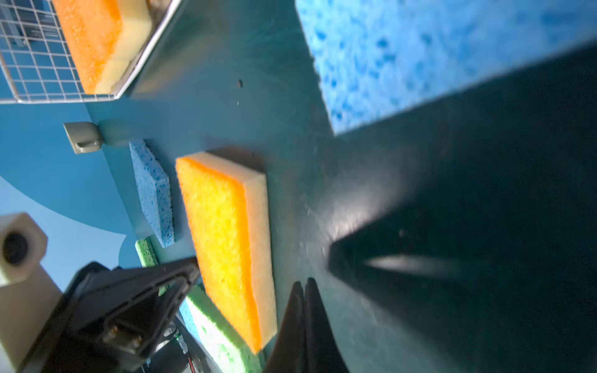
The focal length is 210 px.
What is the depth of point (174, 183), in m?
0.225
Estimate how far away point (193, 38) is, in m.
0.125
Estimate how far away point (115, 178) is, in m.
0.538
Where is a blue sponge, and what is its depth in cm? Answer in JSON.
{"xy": [152, 179], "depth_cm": 22.7}
